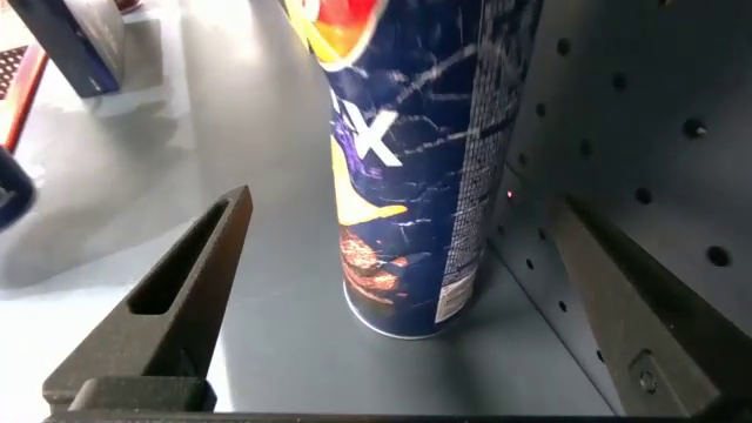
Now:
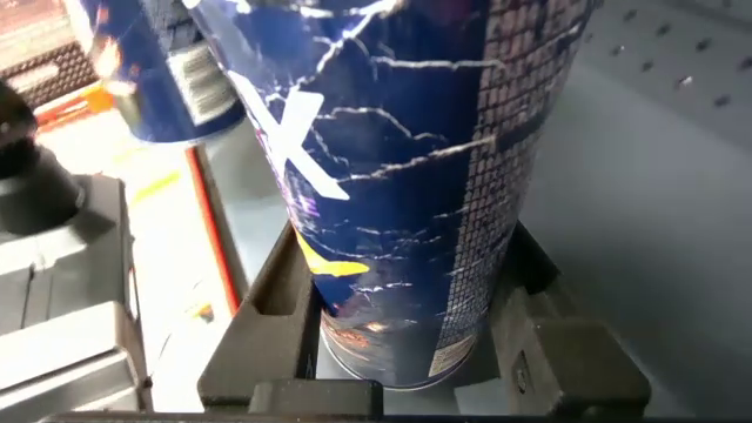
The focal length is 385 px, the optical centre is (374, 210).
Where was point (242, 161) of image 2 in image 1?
[18, 250]
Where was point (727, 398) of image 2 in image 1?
out of view
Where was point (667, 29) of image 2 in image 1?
hidden
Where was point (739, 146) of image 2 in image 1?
[541, 327]
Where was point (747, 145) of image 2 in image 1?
[549, 327]
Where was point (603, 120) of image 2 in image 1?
hidden
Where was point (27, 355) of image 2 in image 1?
out of view
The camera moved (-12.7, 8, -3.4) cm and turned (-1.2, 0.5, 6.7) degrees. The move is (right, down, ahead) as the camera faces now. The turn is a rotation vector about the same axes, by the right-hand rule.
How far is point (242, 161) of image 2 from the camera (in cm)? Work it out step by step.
Match in image 1: (18, 250)
Lens distortion: small
Without the rotation = (18, 250) rotated by (1.2, -0.5, -6.7) degrees = (20, 284)
Parallax in x = 20 - 242 = -222 px
Pixels from centre = 20 - 374 = -354 px
Depth = (focal length * move right - pixels from centre * move ahead) / parallax = (385 * (-12.7) - (-354) * (-3.4)) / (-222) = (-4889.5 - 1203.6) / (-222) = -6093.1 / (-222) = 27.4 cm
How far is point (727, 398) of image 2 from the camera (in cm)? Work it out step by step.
Match in image 1: out of view, so can't triangulate
Depth by eye ~ 14.9 cm
